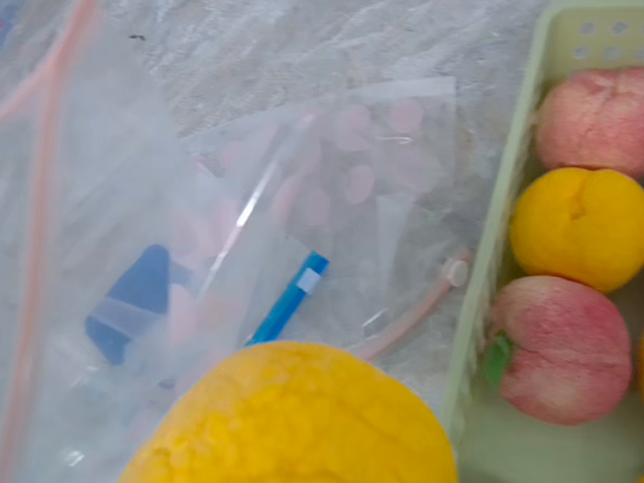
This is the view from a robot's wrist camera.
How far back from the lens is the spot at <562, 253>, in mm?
254 millimeters.
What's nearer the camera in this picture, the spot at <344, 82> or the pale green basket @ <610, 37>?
The pale green basket @ <610, 37>.
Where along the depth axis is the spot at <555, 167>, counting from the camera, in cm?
29.0 centimeters.
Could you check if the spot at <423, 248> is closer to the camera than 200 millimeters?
No.
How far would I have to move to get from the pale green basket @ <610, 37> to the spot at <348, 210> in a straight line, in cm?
18.0 centimeters.
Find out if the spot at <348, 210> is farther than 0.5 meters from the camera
No.
